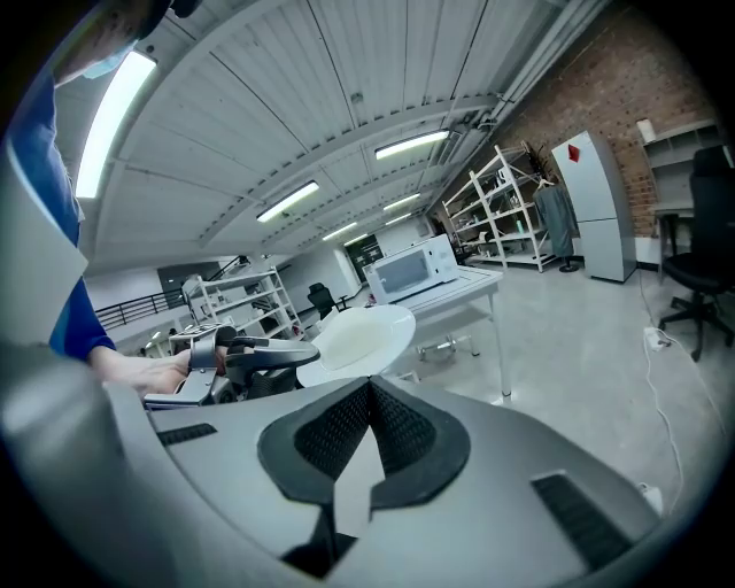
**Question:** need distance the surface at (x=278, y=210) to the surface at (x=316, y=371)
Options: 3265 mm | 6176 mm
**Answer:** 3265 mm

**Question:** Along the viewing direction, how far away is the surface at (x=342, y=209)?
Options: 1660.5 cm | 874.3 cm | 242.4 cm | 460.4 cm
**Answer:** 460.4 cm

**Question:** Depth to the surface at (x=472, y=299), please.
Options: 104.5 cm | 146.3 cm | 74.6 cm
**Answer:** 74.6 cm

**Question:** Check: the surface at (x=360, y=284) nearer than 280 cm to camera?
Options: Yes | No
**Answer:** No

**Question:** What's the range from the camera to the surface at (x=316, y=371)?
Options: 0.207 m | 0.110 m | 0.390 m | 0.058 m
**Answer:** 0.207 m

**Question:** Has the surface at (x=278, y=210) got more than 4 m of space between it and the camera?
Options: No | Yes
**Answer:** No

